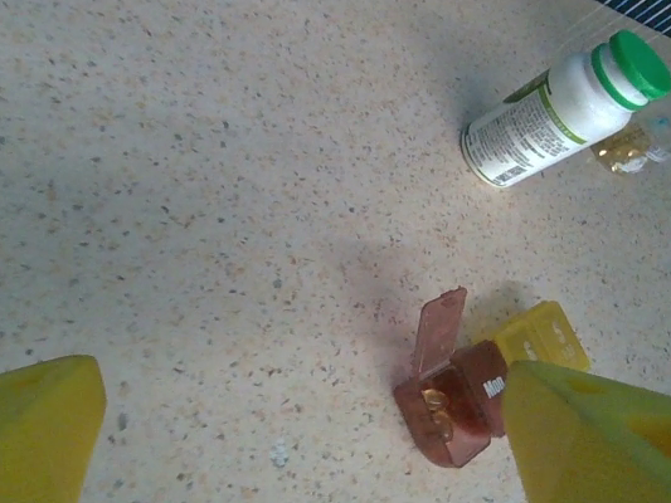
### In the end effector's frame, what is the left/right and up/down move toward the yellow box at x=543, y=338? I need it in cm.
Shift 12.6 cm right and 10.5 cm down.

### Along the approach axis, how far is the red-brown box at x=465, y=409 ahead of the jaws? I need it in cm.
About 8.8 cm, forward only.

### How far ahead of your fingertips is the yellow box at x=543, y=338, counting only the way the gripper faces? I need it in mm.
130 mm.

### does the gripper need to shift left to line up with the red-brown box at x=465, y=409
no

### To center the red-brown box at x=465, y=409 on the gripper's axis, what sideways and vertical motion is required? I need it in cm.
Move 7.4 cm right and 10.9 cm down.

